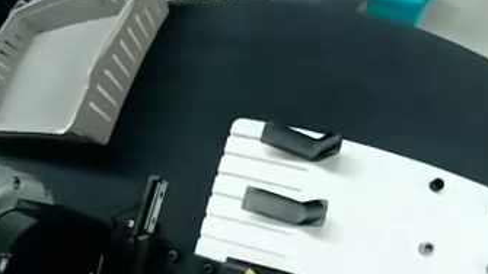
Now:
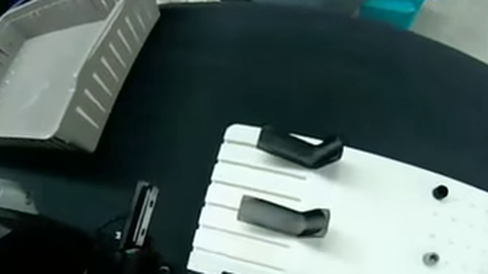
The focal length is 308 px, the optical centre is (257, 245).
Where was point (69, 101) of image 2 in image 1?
[83, 97]
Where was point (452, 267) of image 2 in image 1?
[446, 257]
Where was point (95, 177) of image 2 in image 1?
[108, 168]
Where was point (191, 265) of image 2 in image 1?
[198, 251]
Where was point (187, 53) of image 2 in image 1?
[195, 49]
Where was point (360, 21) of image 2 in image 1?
[363, 17]
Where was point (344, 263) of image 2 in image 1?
[342, 250]
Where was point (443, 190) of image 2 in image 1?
[440, 182]
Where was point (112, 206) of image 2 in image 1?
[125, 196]
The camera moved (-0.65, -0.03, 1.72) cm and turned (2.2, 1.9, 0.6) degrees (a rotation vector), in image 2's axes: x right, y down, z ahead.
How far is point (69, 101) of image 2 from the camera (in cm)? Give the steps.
In image 1: (83, 97)
Lens distortion: too large to triangulate
Depth by eye ≈ 21.8 cm
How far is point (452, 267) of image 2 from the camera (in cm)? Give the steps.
In image 1: (446, 257)
Lens distortion: too large to triangulate
Depth by eye ≈ 23.1 cm
